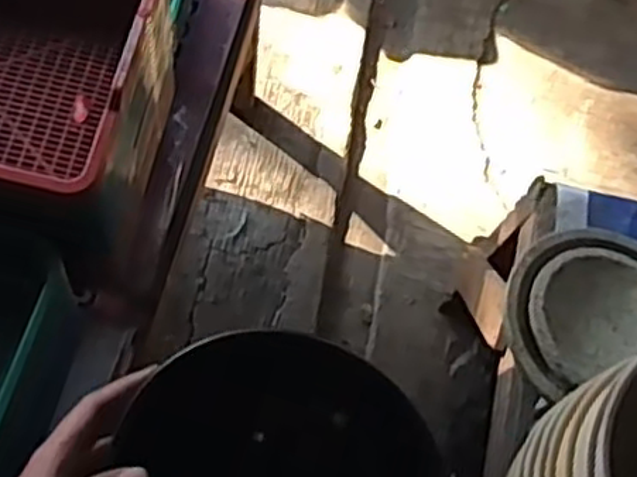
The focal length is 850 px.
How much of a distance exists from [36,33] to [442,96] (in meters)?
1.036

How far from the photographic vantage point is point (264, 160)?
1649 millimetres

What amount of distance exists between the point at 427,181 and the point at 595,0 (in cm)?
56.6

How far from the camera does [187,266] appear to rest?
152.4cm

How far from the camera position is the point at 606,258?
104.8 centimetres

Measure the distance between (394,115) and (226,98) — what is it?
57.1 centimetres

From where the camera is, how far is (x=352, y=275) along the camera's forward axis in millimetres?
1594

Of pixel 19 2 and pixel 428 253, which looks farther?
pixel 428 253

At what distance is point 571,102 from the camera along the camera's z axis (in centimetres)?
175.5

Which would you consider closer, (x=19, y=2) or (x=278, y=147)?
(x=19, y=2)

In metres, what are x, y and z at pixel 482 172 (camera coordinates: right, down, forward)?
(0.310, -0.130, 1.689)

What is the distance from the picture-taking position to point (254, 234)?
1.582 metres

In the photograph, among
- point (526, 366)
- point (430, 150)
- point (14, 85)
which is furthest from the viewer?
point (430, 150)

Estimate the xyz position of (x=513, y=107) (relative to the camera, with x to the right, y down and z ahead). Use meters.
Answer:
(0.386, -0.266, 1.761)

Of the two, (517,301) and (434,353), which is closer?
(517,301)

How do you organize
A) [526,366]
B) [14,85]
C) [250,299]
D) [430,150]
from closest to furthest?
1. [14,85]
2. [526,366]
3. [250,299]
4. [430,150]

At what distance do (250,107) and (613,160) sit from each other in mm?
702

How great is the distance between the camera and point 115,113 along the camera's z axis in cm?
77.0

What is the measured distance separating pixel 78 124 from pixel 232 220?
725 millimetres

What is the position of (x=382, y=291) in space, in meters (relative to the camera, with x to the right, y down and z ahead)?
(0.111, 0.093, 1.588)

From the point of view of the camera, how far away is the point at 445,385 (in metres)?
1.546

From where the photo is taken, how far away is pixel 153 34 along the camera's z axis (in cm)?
85.6

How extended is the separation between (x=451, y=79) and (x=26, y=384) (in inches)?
46.69
